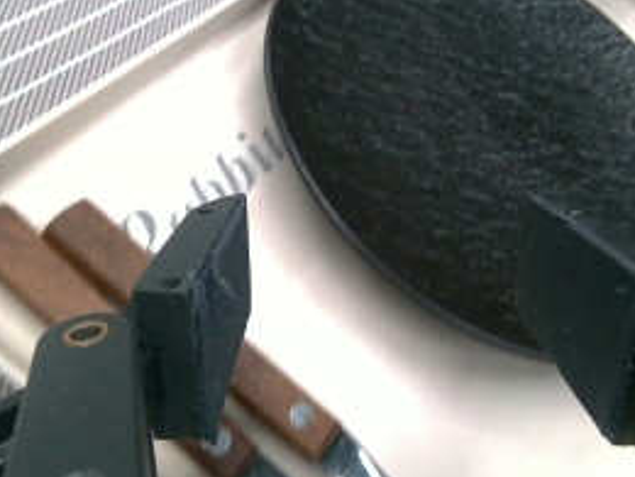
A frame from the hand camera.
Out of the cutlery handles at 94,260 and the round plate at 499,121, the one further from the camera is the round plate.
Seen from the camera, pixel 211,187 lies at a depth of 181 mm.
As far as I can tell, pixel 245,108 is 200 mm from the camera.
The distance from the camera to pixel 137,233 is 166 mm.
The distance between the camera and pixel 401,380 comes out to 171 mm.
